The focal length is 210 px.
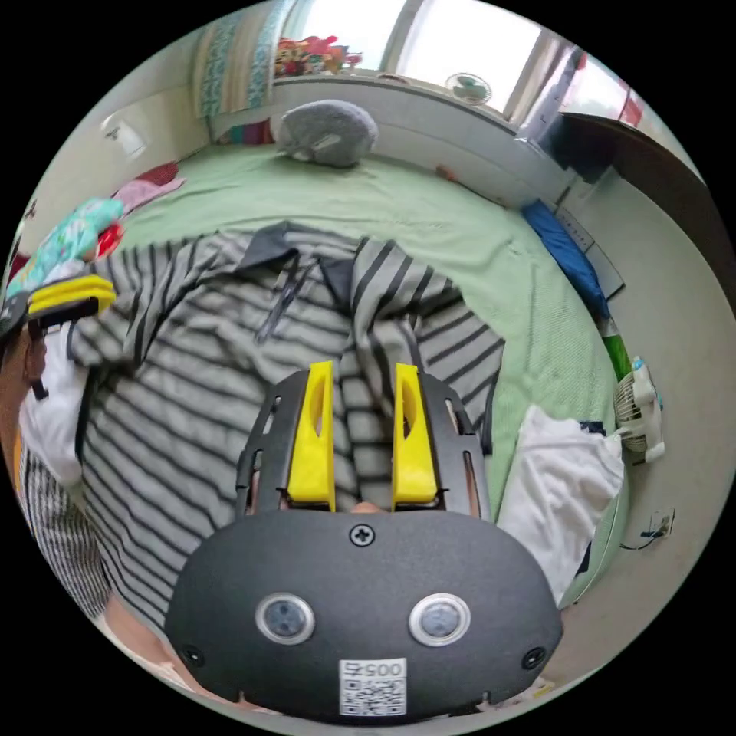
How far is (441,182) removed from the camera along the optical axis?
0.790 meters

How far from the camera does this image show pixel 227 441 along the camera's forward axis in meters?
0.215

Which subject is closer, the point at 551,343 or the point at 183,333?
the point at 183,333

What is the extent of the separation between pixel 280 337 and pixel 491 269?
20.84 inches

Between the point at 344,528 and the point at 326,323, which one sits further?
the point at 326,323

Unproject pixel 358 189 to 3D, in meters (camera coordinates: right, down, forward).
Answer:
(-0.040, -0.617, 0.576)

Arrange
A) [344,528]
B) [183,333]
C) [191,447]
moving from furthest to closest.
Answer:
[183,333]
[191,447]
[344,528]

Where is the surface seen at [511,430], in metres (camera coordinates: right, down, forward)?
(0.219, 0.091, 0.282)

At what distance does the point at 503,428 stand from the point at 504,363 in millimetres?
118

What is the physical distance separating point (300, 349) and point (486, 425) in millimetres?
268

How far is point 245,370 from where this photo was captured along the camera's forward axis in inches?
9.99

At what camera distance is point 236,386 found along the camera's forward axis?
0.243m

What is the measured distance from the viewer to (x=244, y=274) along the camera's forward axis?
0.304 meters

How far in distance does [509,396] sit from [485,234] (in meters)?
0.588

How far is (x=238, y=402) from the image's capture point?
235 millimetres

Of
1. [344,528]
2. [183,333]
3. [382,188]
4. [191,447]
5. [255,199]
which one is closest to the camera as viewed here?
[344,528]

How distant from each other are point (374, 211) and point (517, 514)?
731mm

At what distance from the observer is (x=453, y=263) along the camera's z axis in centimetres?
43.4

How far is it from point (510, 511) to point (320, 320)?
377mm

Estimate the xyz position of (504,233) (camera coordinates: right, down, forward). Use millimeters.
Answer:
(523, -535, 633)

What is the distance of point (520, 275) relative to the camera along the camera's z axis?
0.502 meters

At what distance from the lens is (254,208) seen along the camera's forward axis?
421 millimetres
